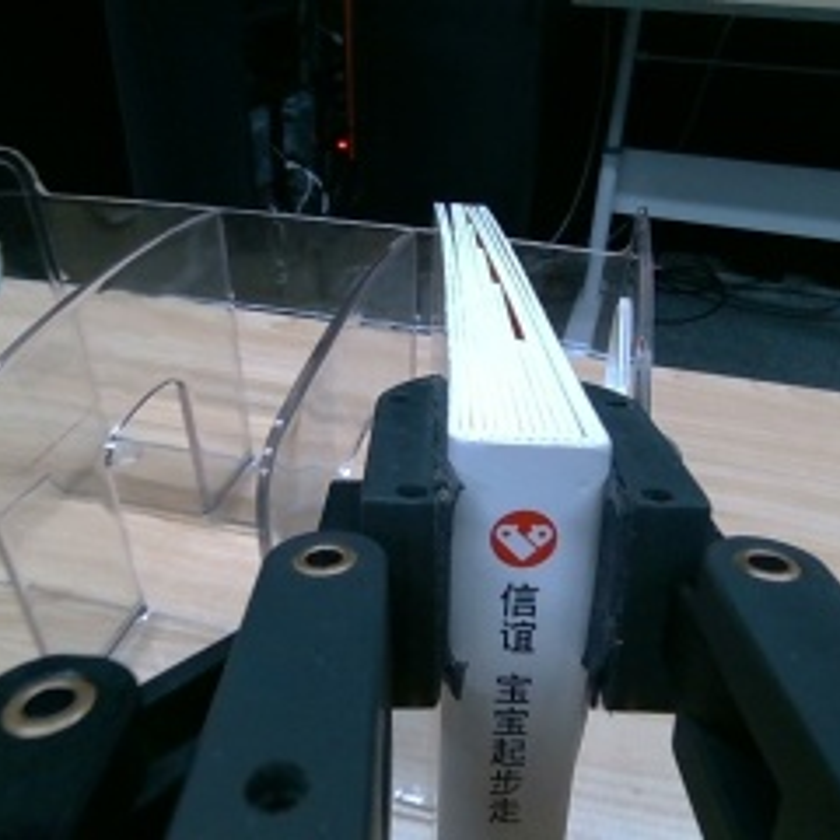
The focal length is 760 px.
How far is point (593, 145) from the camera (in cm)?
172.2
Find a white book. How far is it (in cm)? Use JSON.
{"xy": [526, 432], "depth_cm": 8.2}
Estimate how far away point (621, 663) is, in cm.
8.2
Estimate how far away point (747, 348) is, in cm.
169.4
